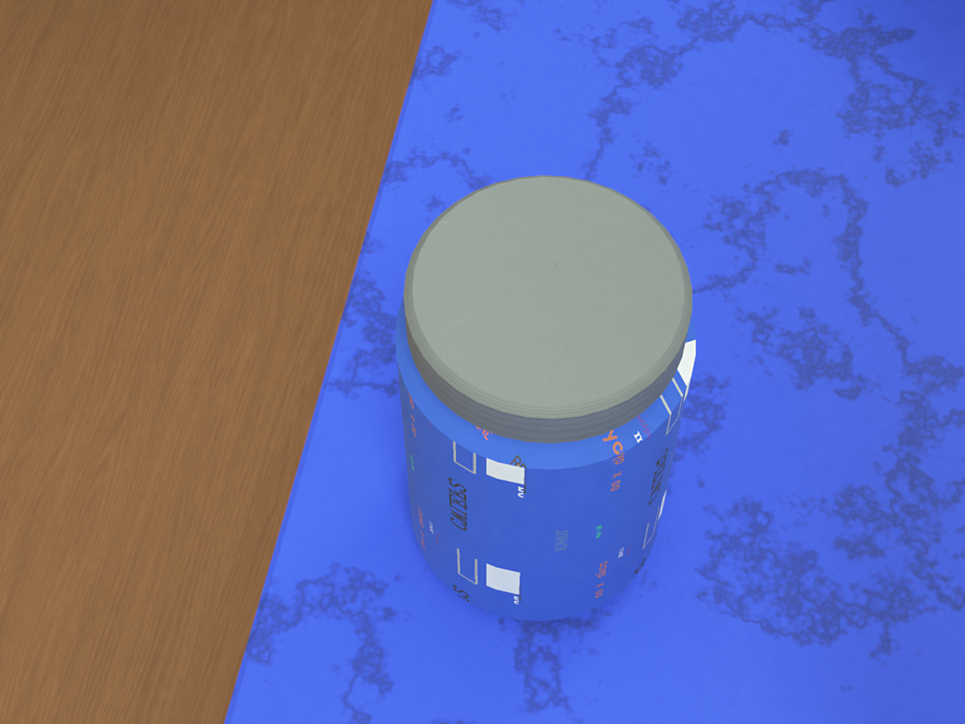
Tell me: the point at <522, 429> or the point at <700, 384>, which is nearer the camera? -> point at <522, 429>
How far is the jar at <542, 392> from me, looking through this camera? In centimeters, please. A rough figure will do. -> 34
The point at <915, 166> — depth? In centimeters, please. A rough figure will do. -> 51
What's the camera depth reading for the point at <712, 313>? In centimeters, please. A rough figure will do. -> 49
